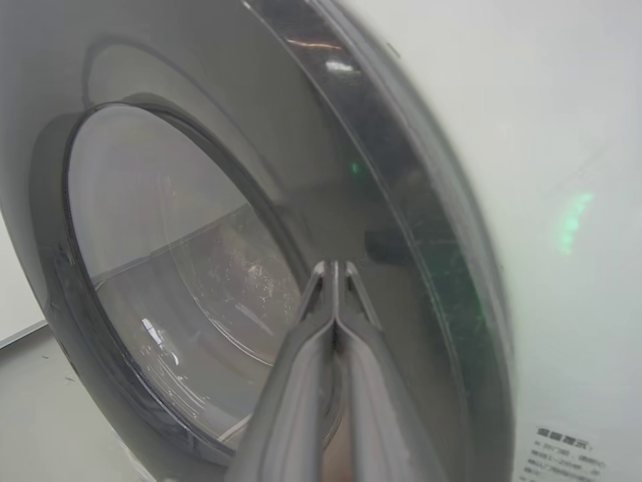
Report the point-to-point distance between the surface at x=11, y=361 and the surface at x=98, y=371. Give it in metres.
~0.888 metres
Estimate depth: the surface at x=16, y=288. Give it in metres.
~0.810 metres
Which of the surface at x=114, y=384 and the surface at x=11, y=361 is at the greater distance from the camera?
the surface at x=11, y=361
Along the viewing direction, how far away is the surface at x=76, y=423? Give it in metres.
~0.656 metres
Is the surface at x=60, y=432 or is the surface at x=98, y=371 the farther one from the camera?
the surface at x=60, y=432
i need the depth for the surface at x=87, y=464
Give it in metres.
~0.564 metres
